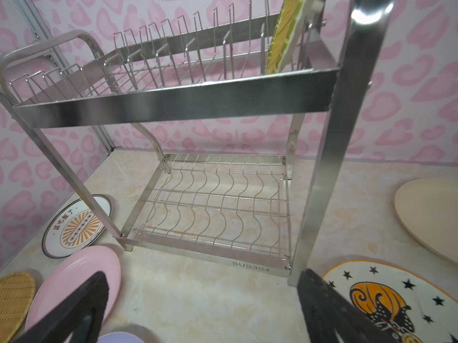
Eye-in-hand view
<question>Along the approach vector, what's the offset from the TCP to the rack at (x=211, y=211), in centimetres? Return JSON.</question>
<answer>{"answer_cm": 35.3}</answer>
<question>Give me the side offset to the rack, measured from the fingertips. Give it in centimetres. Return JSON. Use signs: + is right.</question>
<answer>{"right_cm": 3.2}</answer>
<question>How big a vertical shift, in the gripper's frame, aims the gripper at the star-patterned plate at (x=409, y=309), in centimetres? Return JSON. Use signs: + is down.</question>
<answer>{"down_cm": 22.3}</answer>
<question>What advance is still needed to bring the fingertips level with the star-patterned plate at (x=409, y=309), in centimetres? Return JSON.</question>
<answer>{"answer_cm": 11.1}</answer>
